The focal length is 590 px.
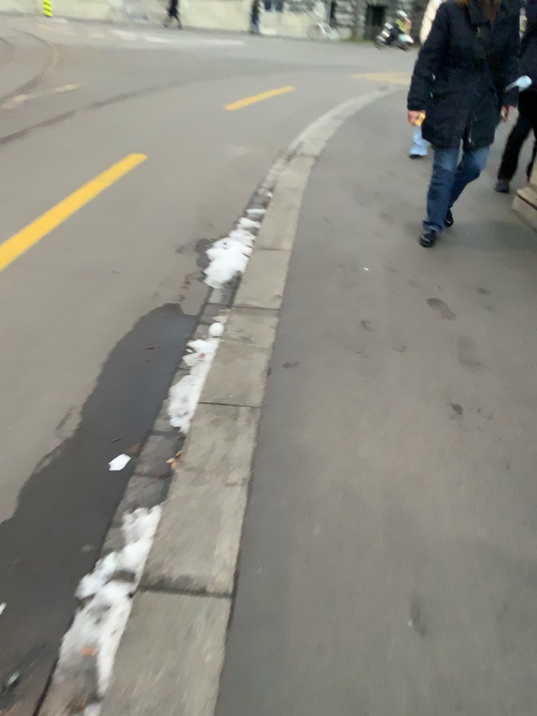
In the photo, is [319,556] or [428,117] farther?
[428,117]

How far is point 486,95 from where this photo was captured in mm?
3350

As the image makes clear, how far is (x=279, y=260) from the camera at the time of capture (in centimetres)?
338

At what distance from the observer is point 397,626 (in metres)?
1.42

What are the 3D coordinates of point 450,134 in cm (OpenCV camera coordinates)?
(105, -124, 339)

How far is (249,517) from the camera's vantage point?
1705mm

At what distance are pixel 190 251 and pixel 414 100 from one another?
1.58m

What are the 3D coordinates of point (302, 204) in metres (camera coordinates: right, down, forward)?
(0.25, -1.06, 4.27)

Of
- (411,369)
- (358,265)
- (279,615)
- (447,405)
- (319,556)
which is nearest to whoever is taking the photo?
(279,615)

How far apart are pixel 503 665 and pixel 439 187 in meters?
2.87

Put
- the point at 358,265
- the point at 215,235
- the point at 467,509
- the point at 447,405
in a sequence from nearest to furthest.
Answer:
the point at 467,509 → the point at 447,405 → the point at 358,265 → the point at 215,235

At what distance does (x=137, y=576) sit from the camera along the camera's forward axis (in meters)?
1.62

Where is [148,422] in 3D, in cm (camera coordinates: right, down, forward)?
(-45, 27, 222)

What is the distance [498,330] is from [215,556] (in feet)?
5.89

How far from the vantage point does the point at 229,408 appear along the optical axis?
7.06ft

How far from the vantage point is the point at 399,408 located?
7.20ft

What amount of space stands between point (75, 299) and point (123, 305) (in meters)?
0.25

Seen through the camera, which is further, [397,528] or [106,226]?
[106,226]

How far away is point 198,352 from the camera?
8.73 feet

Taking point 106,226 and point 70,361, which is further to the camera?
point 106,226

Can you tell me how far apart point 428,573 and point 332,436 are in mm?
592

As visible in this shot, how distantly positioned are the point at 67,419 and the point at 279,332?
0.98 m

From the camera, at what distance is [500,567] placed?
159 centimetres
